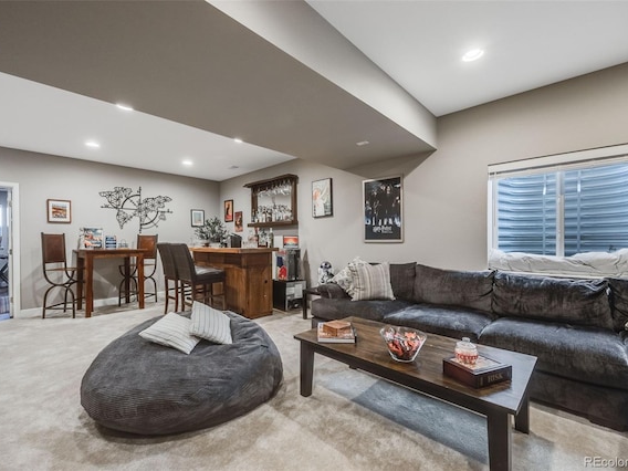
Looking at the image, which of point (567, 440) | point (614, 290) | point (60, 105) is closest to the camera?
point (567, 440)

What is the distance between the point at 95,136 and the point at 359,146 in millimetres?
3430

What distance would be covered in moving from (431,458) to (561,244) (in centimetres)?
242

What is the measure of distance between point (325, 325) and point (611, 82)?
10.1ft

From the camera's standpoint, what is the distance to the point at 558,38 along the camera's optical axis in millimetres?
2168

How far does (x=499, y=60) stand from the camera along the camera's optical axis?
240 cm

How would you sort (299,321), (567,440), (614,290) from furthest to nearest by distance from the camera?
(299,321), (614,290), (567,440)

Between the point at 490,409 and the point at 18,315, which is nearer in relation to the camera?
the point at 490,409

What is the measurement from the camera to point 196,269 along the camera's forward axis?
4163mm

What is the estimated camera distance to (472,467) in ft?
4.80

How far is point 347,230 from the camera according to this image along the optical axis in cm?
437

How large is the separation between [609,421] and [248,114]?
124 inches

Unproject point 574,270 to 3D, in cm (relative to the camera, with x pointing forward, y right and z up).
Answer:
(270, 228, -31)

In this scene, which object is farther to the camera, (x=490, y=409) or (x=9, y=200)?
(x=9, y=200)

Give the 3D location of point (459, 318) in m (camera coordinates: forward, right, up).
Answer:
(2.56, 1.23, -0.71)

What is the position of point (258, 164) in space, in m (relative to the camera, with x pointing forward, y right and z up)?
(5.37, -1.04, 1.31)

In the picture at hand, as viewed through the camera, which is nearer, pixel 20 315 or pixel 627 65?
pixel 627 65

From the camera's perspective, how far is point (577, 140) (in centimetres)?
269

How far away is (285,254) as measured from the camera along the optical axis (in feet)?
15.5

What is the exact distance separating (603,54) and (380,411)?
10.3 feet

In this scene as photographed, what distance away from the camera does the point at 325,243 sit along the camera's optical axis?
15.3ft

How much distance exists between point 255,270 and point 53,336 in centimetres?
247

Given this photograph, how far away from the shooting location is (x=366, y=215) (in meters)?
4.13
